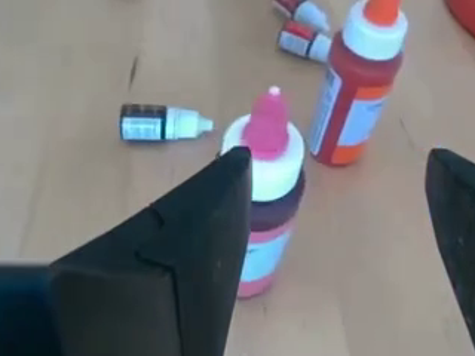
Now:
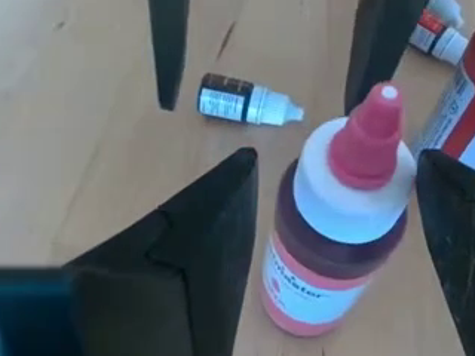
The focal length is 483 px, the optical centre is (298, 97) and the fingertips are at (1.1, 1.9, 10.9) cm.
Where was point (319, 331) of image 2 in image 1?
[261, 287]
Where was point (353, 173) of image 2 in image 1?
[259, 149]
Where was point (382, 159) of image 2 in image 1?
[277, 136]
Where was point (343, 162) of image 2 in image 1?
[252, 144]
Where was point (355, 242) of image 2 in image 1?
[268, 199]
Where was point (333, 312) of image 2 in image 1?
[268, 266]
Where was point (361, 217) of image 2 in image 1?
[269, 180]
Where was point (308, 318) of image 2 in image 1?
[250, 275]
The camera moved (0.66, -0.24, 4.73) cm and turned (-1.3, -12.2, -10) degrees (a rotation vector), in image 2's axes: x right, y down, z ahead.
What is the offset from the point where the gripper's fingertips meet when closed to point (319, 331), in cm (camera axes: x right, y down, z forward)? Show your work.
Same point in image 1: (261, 287)
Lens distortion: small
Without the rotation = (261, 287) rotated by (1.3, 12.2, 10) degrees = (332, 274)
Shift in y = 274 - 331 = -57 px
Pixels from centre = 274 - 97 = 177 px
Depth = (focal length · move down - pixels from centre · move ahead) / shift = (483 · (-0.24) - 177 · 4.73) / (-57) = (-115.92 - 837.21) / (-57) = -953.13 / (-57) = 16.7 cm
Right of the camera = (x - centre x) · depth / focal length = (319 - 298) · 16.7 / 483 = 0.7 cm
Down from the camera = (y - centre y) · depth / focal length = (331 - 97) · 16.7 / 483 = 8.1 cm
From the fingertips = (right, down, depth) - fingertips = (0.7, 8.1, 16.7) - (1.1, 1.9, 10.9) = (-0.4, 6.2, 5.8) cm
Would closing now pinch that exact spot? no
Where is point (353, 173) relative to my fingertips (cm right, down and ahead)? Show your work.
Same point in image 1: (259, 149)
Lens distortion: small
Without the rotation = (259, 149) rotated by (1.3, 12.2, 10) degrees = (354, 140)
Shift in y = 140 - 173 = -33 px
Pixels from centre = 140 - 97 = 43 px
Depth = (focal length · move down - pixels from centre · move ahead) / shift = (483 · (-0.24) - 43 · 4.73) / (-33) = (-115.92 - 203.39) / (-33) = -319.31 / (-33) = 9.7 cm
Right of the camera = (x - centre x) · depth / focal length = (353 - 298) · 9.7 / 483 = 1.1 cm
Down from the camera = (y - centre y) · depth / focal length = (173 - 97) · 9.7 / 483 = 1.5 cm
From the fingertips = (right, down, depth) - fingertips = (1.1, 1.5, 9.7) - (1.1, 1.9, 10.9) = (0.0, -0.4, -1.2) cm
Would closing now pinch that exact spot? yes
